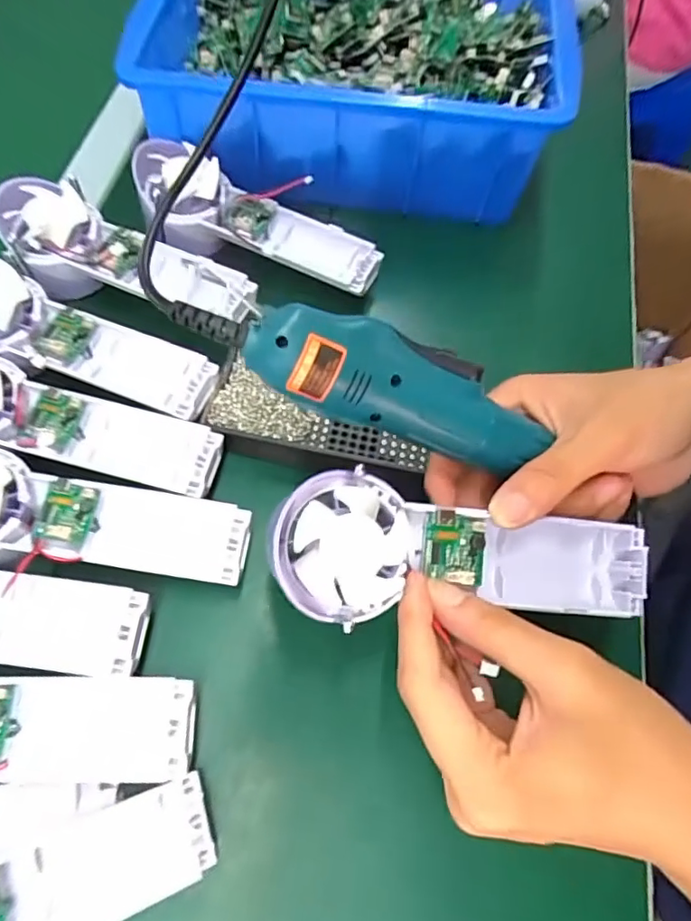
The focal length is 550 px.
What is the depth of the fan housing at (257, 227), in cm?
37.6
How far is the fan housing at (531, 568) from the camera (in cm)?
24.1
